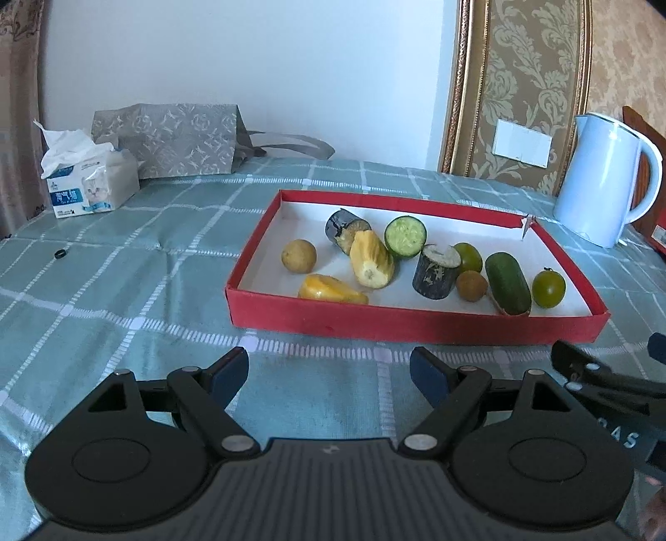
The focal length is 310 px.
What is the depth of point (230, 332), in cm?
20.6
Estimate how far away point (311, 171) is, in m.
0.510
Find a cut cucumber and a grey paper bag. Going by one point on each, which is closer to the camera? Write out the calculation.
Cut cucumber: at (405, 236), depth ≈ 23.8 cm
Grey paper bag: at (175, 142), depth ≈ 43.4 cm
Depths: 23.8 < 43.4
Closer to the camera: cut cucumber
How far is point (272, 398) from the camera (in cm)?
16.7
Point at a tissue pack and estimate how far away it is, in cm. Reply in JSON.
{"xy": [90, 183], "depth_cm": 32.5}
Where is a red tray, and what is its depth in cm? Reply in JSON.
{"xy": [375, 323], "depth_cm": 19.4}
